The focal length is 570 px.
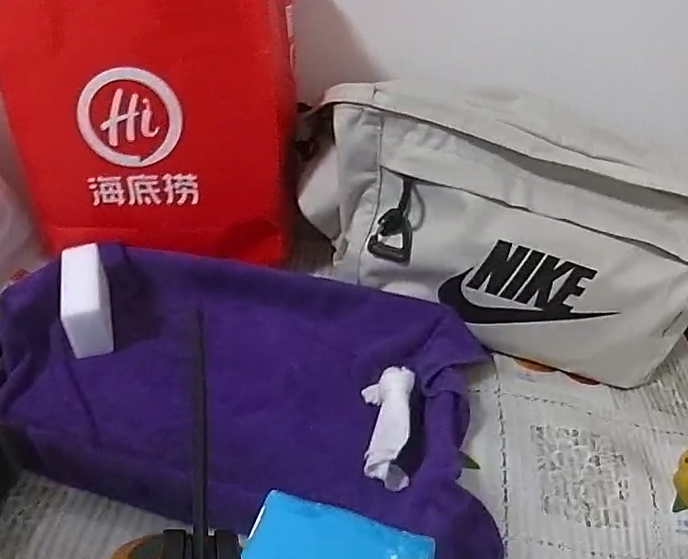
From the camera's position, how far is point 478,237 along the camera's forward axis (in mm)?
404

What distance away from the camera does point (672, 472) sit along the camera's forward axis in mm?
371

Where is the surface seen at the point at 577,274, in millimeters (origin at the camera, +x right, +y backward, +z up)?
(175, -401, 11)

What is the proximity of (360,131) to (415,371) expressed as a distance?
0.584 feet

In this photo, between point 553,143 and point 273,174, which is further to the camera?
point 273,174

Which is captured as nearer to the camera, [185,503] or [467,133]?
[185,503]

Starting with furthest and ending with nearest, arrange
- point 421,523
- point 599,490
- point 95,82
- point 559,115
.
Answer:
point 559,115 > point 95,82 > point 599,490 > point 421,523

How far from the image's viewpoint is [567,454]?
1.229 ft

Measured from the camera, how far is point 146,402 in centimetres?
37.0

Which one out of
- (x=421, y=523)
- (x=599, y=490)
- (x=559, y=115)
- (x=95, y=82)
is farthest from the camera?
(x=559, y=115)

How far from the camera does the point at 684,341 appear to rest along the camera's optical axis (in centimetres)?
51.3

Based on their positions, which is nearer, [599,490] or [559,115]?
[599,490]

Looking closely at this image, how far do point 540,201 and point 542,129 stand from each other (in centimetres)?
5.8

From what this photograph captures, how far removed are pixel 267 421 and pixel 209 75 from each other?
0.831ft

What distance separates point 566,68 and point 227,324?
15.98 inches

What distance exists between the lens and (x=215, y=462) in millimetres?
336

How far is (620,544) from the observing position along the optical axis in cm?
31.6

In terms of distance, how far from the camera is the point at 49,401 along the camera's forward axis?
1.180 ft

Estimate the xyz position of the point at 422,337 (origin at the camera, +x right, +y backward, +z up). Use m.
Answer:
(0.059, -0.425, -0.042)

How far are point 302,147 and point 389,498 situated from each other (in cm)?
31.3

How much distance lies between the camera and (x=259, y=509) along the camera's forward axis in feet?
0.927

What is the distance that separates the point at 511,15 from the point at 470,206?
0.222 meters

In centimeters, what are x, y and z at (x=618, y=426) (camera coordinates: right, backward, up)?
(22.4, -40.4, -10.1)
